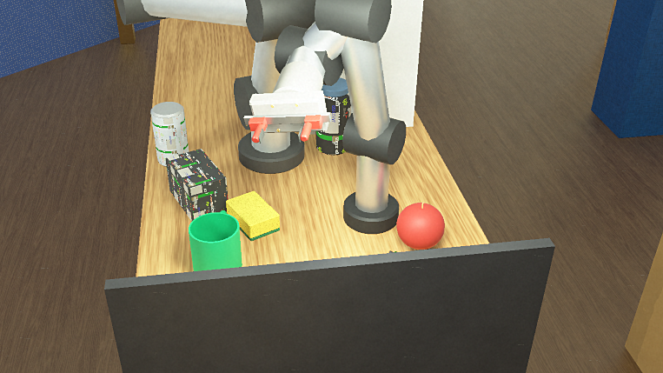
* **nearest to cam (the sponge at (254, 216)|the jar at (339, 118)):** the sponge
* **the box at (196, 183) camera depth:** 1.29 meters
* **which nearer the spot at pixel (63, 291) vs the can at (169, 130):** the can at (169, 130)
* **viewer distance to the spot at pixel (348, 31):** 1.01 meters
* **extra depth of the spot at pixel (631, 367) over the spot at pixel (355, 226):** 0.97 meters
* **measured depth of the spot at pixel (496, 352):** 1.15 meters
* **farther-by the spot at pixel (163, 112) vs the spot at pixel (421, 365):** 0.28 meters
